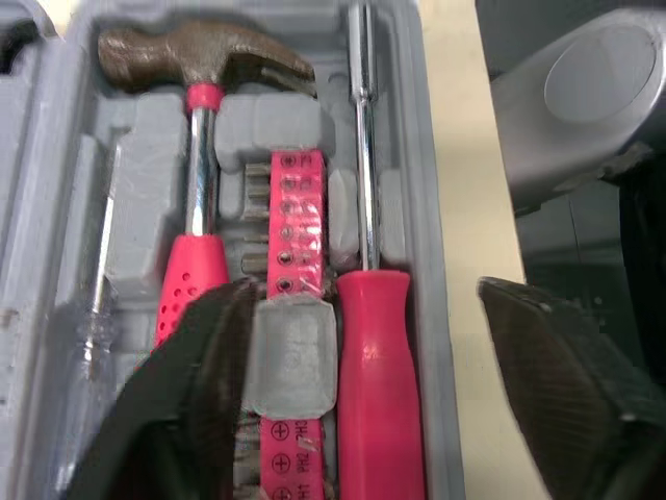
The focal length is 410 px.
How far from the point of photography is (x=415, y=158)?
129mm

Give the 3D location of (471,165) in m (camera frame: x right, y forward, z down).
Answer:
(0.049, 0.146, -0.032)

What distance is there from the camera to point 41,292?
0.112m

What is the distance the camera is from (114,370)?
4.66 inches

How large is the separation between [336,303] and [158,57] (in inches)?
4.03

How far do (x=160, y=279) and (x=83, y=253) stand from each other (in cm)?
2.3

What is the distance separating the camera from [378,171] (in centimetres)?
13.4

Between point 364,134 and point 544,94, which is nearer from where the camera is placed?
point 364,134

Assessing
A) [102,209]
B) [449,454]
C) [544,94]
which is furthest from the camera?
[544,94]

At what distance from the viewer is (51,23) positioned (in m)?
0.143

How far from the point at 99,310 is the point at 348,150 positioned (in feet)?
0.298

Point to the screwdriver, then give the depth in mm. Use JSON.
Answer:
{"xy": [375, 365], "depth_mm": 108}

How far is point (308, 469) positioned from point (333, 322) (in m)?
0.039

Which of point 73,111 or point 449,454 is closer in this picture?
point 449,454

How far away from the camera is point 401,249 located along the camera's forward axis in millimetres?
124

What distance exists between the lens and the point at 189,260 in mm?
118

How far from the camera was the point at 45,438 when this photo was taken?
10.7 centimetres

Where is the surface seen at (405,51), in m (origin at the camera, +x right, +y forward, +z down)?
(0.024, 0.137, -0.068)

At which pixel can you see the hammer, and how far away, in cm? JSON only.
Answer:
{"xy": [199, 63], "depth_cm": 13.5}
